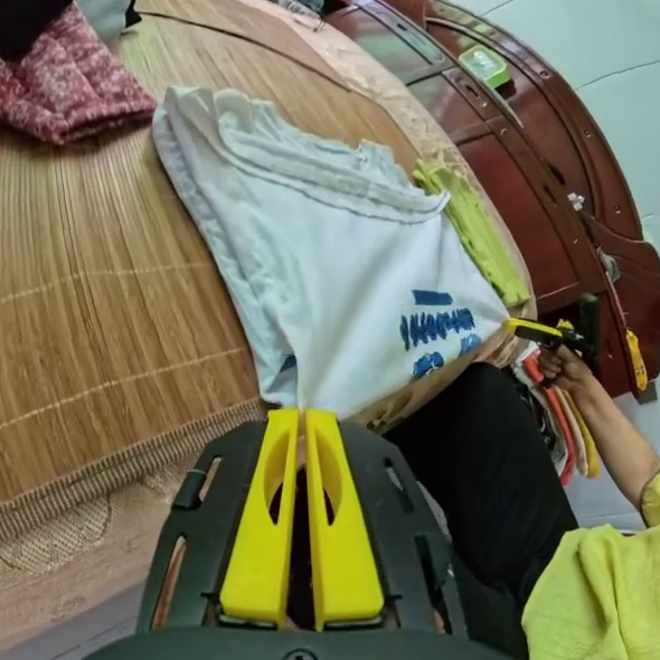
extra depth of the spot at <543, 201> over the spot at <266, 375>: 824 mm
the spot at <66, 359> → the spot at <266, 375> length: 134 mm
the spot at <520, 288> distance from viewpoint: 945 mm
depth of the spot at <274, 238>: 304 mm
the spot at <274, 238> to the spot at <543, 201> dist: 1216 mm
